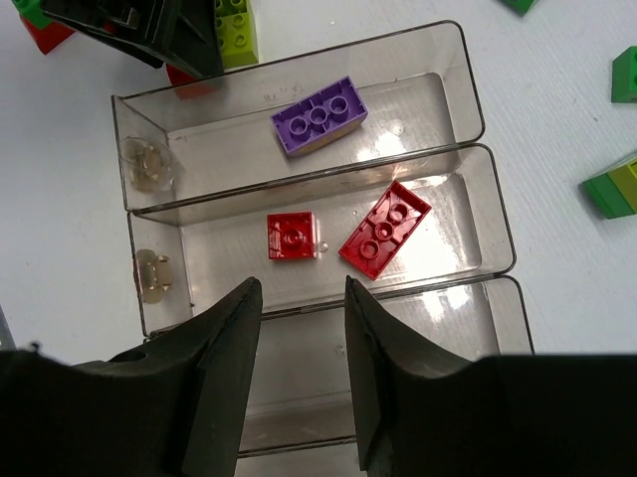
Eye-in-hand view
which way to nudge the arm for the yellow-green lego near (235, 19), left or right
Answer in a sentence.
Relative to the end effector, the yellow-green lego near (235, 19) falls on the left.

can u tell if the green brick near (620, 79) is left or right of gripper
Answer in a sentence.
For alignment with the green brick near (620, 79), the direction of travel is right.

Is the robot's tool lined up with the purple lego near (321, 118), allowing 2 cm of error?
No

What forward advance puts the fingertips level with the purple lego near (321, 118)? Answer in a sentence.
Looking down the gripper's axis, the fingertips are behind the purple lego near (321, 118) by 0.174 m.

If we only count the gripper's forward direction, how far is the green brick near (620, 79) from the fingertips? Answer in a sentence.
The axial distance from the jaws to the green brick near (620, 79) is 0.182 m.

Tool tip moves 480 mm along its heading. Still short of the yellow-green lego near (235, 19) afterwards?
No

